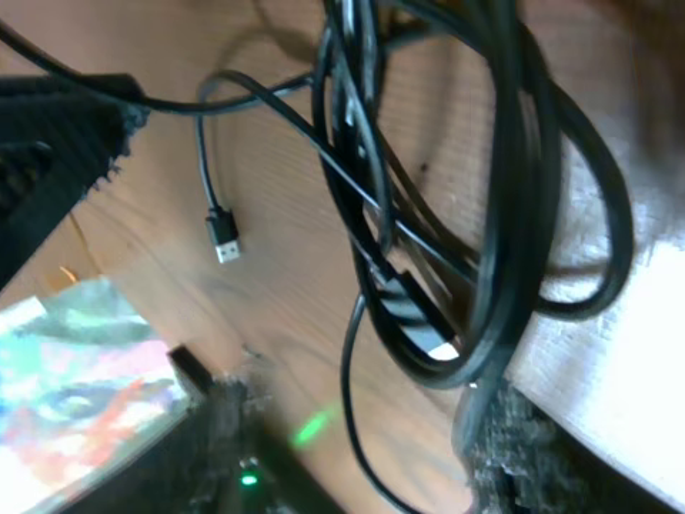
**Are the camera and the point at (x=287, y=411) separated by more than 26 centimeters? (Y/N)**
Y

